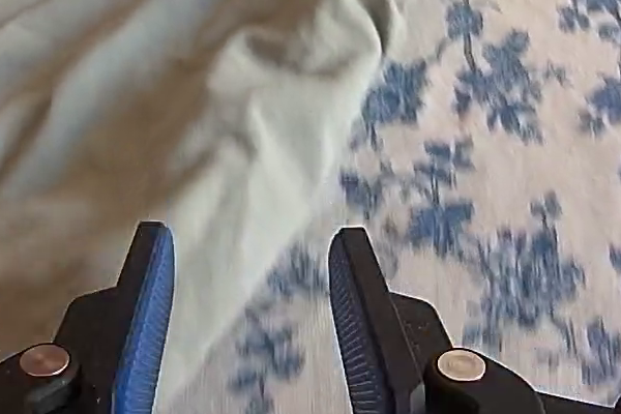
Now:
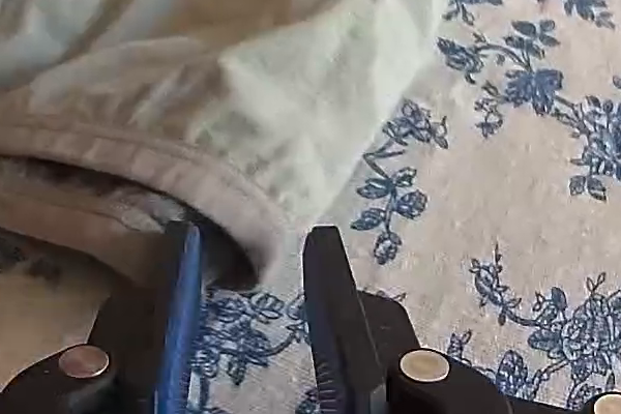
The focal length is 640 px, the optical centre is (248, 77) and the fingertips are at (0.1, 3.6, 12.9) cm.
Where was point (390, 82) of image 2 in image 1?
[264, 247]
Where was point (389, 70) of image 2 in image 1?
[263, 236]
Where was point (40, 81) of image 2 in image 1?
out of view
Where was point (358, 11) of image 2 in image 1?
[232, 176]
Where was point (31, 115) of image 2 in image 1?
out of view
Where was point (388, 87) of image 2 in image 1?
[261, 253]
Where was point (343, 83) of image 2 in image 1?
[210, 259]
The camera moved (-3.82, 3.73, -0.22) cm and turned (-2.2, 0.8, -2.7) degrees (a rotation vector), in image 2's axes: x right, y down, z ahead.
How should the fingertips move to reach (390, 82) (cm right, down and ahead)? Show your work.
Same point in image 1: (264, 247)
Lens distortion: small
Without the rotation = (264, 247) rotated by (2.2, -0.8, 2.7) degrees = (248, 221)
Shift in x = 248 - 390 = -142 px
Pixels from centre = 248 - 248 = 0 px
Depth = (focal length * move right - pixels from centre * move ahead) / shift = (640 * (-3.82) - 0 * (-0.22)) / (-142) = (-2444.8 - 0) / (-142) = -2444.8 / (-142) = 17.2 cm
Right of the camera = (x - centre x) * depth / focal length = (390 - 248) * 17.2 / 640 = 3.8 cm
Down from the camera = (y - centre y) * depth / focal length = (82 - 77) * 17.2 / 640 = 0.1 cm
Offset = (right, down, depth) - fingertips = (3.8, 0.1, 17.2) - (0.1, 3.6, 12.9) = (3.7, -3.5, 4.3) cm
Between the fingers? no
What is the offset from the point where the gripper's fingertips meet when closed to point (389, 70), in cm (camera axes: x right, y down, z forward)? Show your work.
Same point in image 1: (263, 236)
Lens distortion: small
Without the rotation = (263, 236) rotated by (2.2, -0.8, 2.7) degrees = (247, 210)
Shift in x = 247 - 389 = -142 px
Pixels from centre = 247 - 248 = -1 px
Depth = (focal length * move right - pixels from centre * move ahead) / shift = (640 * (-3.82) - (-1) * (-0.22)) / (-142) = (-2444.8 - 0.22) / (-142) = -2445.02 / (-142) = 17.2 cm
Right of the camera = (x - centre x) * depth / focal length = (389 - 248) * 17.2 / 640 = 3.8 cm
Down from the camera = (y - centre y) * depth / focal length = (70 - 77) * 17.2 / 640 = -0.2 cm
Offset = (right, down, depth) - fingertips = (3.8, -0.2, 17.2) - (0.1, 3.6, 12.9) = (3.7, -3.8, 4.3) cm
Between the fingers? no
